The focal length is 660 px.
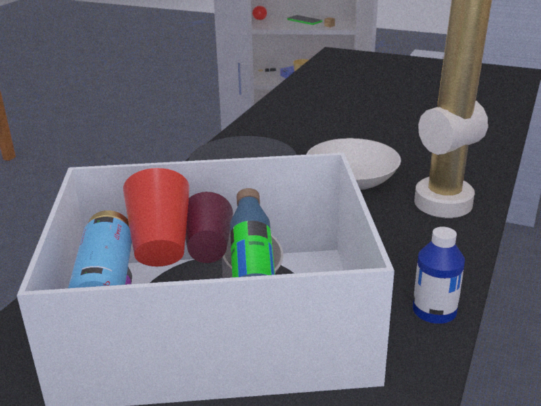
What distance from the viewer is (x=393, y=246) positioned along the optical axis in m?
1.066

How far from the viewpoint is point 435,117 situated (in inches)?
42.26

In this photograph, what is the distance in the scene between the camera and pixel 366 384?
798mm

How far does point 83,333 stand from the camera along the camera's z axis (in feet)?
2.377

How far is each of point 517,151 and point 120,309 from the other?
0.956 metres

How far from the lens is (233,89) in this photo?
270.1cm

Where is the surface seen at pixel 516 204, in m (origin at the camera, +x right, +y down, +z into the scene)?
(0.993, 0.004, 2.681)

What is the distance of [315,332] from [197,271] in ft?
0.941

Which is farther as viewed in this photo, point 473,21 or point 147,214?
point 473,21

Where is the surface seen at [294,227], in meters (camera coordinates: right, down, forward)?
(0.037, 0.037, 1.027)

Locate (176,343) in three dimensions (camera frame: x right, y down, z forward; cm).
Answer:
(-10.5, 15.7, 74.3)

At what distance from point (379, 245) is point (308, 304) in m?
0.108

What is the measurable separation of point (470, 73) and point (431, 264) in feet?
1.115

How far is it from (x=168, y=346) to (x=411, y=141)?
844 mm

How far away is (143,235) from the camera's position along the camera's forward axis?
2.608 feet

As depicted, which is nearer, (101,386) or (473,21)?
(101,386)

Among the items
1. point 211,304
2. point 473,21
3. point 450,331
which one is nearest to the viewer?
point 211,304

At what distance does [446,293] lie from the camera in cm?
87.5

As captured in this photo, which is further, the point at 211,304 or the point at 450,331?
the point at 450,331

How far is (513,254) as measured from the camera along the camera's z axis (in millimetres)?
2536

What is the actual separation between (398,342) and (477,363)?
4.237 ft

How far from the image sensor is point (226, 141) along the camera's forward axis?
54.77 inches

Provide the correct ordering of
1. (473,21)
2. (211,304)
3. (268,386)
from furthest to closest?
(473,21) > (268,386) > (211,304)
